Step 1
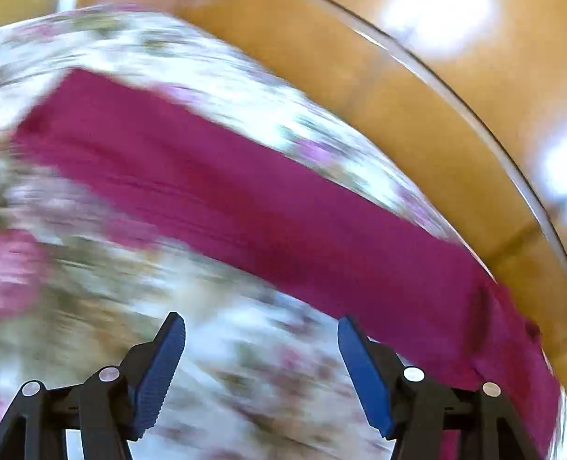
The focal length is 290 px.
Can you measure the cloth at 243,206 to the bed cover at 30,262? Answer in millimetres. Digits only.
142
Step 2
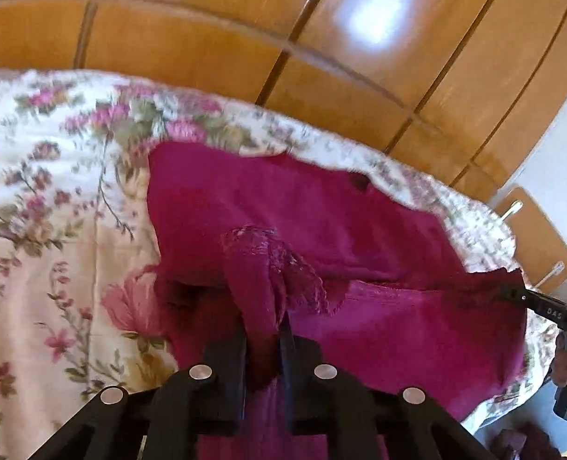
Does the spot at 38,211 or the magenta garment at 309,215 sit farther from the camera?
magenta garment at 309,215
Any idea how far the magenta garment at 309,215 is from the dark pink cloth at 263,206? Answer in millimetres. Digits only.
51
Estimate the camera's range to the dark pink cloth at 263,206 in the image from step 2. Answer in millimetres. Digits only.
249
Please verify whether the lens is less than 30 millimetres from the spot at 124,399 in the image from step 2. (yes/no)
No
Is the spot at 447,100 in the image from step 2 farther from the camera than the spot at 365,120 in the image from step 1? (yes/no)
Yes
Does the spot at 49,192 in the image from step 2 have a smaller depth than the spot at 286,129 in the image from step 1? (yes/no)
Yes
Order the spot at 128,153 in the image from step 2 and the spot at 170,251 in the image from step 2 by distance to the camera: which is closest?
spot at 170,251 in the image from step 2
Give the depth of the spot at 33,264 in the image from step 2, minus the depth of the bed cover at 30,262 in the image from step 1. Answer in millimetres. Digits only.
25
